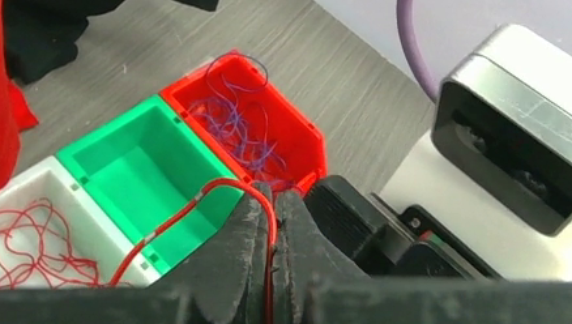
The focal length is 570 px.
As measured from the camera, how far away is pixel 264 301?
9.0 centimetres

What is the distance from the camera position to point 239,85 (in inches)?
24.85

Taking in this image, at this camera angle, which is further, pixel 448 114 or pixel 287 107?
pixel 287 107

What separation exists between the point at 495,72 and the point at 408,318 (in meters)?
0.108

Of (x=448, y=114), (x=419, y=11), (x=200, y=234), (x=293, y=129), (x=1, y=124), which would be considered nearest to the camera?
(x=448, y=114)

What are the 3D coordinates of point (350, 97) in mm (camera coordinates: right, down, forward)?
(90, -91, 787)

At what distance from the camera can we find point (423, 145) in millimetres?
169

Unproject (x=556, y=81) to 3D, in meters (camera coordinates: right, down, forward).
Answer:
(0.061, -0.018, 0.126)

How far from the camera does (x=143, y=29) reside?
2.250 ft

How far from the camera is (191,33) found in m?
0.717

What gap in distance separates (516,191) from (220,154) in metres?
0.420

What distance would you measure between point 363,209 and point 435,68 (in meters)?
0.754

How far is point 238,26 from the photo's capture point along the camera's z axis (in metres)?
0.760

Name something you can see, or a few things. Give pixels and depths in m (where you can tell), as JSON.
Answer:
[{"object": "green bin", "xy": [131, 177], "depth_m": 0.582}, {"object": "red bin", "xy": [301, 143], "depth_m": 0.626}, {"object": "red cable", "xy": [182, 213]}, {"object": "red cables", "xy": [25, 247]}]

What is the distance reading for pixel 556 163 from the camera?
12.4 centimetres

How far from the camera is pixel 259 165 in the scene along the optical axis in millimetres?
638

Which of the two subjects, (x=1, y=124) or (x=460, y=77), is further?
(x=1, y=124)

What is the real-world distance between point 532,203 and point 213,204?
453mm
